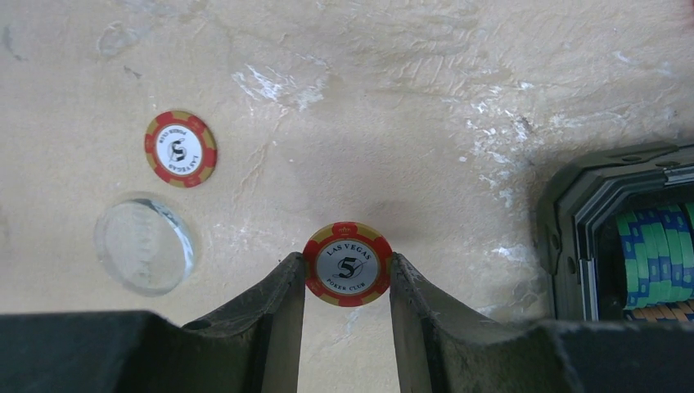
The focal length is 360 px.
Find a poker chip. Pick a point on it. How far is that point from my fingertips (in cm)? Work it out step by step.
Where the fingertips would meet: at (349, 264), depth ≈ 14.8 cm
Poker chip: at (179, 141), depth ≈ 18.3 cm
Forward = object depth − fingertip depth = 18.3 − 14.8 = 3.5 cm
Right of the fingertips ≈ -8.8 cm
Down from the fingertips ≈ -5.7 cm
Total distance = √(forward² + right² + down²) = √(3.5² + (-8.8)² + (-5.7)²) = 11.1 cm
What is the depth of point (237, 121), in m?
0.178
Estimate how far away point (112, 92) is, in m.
0.184
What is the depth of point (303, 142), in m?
0.176
